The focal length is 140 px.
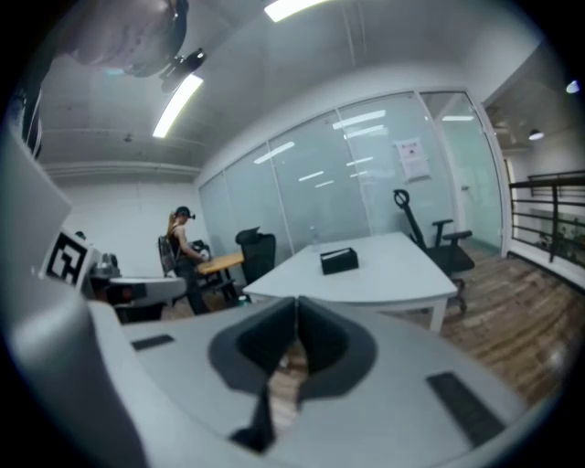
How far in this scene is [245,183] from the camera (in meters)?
2.229

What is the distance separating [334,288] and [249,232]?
3.146 ft

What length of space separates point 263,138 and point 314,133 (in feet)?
2.895

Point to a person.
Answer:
(180, 240)

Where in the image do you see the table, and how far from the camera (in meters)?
(384, 275), 0.540 meters

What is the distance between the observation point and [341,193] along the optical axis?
1585 mm

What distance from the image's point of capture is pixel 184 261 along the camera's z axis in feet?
4.803

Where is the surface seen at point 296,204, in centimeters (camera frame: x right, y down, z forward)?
(1.1, -37.7, 187.0)

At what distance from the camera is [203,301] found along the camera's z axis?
163.3cm

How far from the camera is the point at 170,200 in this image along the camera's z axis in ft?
8.443

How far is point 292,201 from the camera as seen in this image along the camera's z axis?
1886 mm

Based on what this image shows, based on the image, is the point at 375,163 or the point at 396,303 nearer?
the point at 396,303

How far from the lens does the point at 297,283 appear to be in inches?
27.80

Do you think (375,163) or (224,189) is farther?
(224,189)

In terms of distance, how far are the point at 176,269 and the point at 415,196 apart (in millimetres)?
2995

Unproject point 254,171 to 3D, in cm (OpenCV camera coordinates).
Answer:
(-67.8, -99.2, 210.5)

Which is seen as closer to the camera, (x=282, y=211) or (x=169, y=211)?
(x=282, y=211)

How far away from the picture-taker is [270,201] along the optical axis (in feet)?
6.751

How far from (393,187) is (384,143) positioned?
525mm
